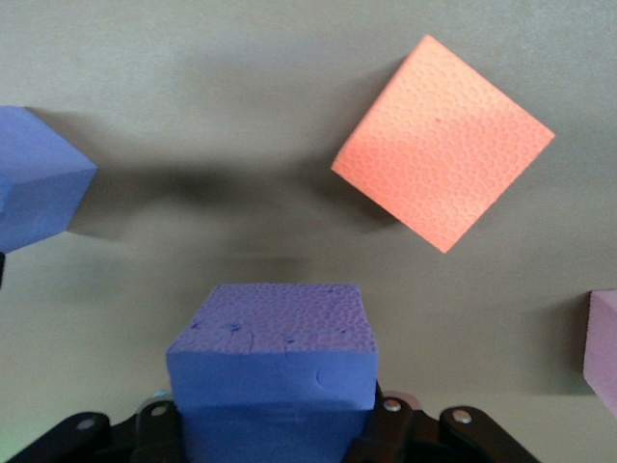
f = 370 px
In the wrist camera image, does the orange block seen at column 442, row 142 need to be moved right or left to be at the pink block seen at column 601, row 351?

right

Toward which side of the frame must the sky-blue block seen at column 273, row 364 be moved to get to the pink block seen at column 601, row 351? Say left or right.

right

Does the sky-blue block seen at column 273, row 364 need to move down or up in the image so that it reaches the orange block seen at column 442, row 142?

up

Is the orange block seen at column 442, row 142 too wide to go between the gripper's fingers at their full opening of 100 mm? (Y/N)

N.

